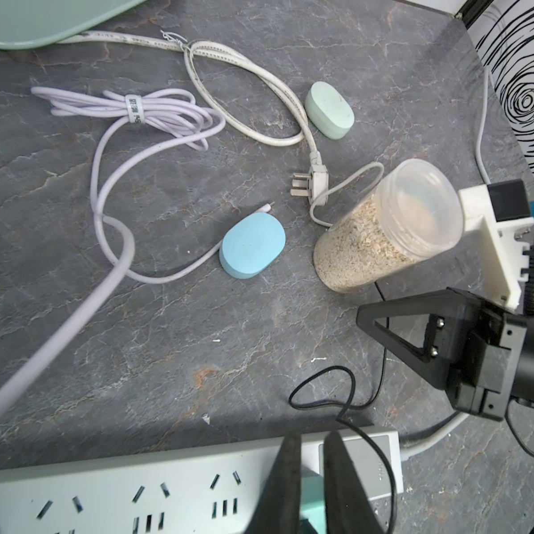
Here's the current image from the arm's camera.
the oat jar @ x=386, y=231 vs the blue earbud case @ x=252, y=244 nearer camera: oat jar
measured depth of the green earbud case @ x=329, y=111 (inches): 13
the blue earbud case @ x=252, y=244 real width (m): 0.04
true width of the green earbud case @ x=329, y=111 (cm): 6
